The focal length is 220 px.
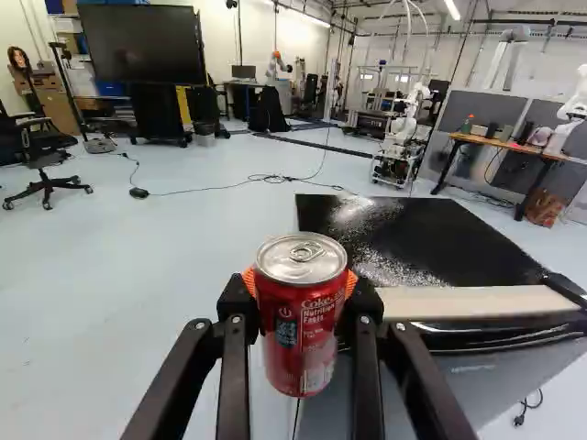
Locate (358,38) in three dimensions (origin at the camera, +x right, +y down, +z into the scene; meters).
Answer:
(1.781, -6.186, 6.982)

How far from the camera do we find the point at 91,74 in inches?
141.84

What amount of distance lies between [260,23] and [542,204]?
25.033ft

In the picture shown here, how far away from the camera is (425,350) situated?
109 millimetres

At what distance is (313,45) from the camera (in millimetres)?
7293

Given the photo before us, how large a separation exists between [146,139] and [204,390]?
183.87 inches

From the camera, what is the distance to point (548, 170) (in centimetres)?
244.6

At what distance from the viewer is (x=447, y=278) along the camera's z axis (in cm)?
37.0

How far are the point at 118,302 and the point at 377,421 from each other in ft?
4.895

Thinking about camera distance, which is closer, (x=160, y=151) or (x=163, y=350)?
(x=163, y=350)

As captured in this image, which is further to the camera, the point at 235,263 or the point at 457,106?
the point at 457,106

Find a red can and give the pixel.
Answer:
[295, 335]

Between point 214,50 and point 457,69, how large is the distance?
6.901 metres

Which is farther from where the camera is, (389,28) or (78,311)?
(389,28)

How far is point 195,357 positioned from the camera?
107 mm

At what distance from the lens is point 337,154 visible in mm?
4185

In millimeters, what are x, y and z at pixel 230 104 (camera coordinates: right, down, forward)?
(-2257, -3960, 6835)

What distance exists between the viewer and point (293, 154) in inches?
155.86
